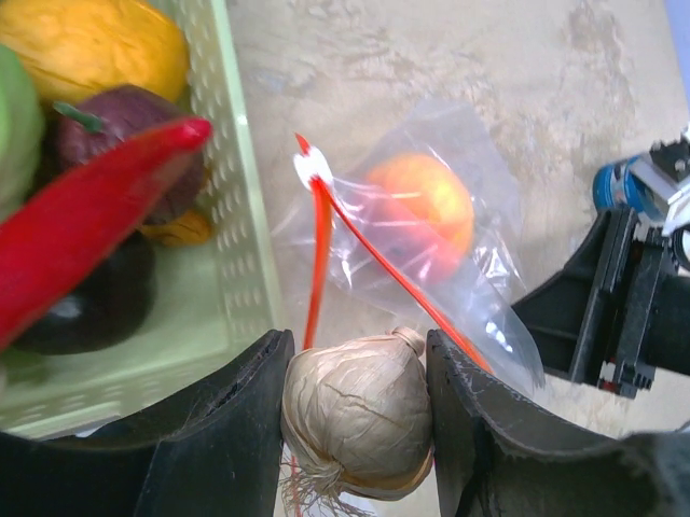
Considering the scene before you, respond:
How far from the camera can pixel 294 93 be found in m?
0.298

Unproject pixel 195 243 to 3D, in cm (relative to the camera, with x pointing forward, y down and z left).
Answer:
(25.6, -0.8, 7.9)

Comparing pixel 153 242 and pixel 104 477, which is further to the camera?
pixel 153 242

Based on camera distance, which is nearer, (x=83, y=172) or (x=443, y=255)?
(x=83, y=172)

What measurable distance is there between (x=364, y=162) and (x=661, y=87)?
389 mm

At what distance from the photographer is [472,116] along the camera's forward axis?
359mm

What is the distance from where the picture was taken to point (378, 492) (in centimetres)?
12.0

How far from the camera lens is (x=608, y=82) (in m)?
0.437

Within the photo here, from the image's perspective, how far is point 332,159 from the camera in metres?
0.305

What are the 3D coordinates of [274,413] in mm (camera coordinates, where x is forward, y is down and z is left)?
(117, 39, 17)

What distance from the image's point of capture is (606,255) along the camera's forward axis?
24.1cm

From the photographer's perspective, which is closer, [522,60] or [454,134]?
[454,134]

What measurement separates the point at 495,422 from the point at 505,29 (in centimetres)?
39.8

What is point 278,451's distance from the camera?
122 millimetres

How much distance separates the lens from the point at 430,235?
0.251 meters

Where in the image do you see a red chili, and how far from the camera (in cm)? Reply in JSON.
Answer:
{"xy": [60, 248], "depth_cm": 14.9}

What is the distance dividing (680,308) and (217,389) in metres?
0.241

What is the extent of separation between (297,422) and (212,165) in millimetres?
154
